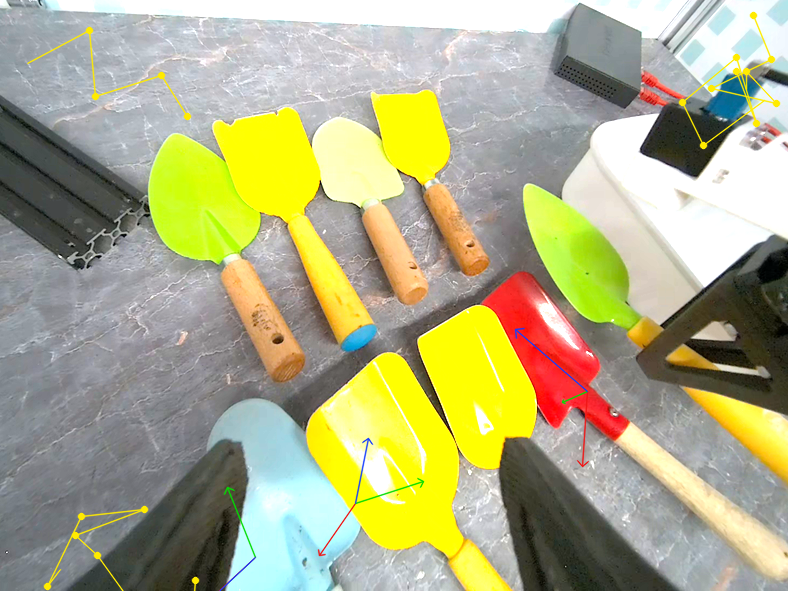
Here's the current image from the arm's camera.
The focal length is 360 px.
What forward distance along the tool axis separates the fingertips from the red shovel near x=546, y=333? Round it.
16 cm
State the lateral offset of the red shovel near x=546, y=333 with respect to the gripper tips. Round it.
14 cm to the right
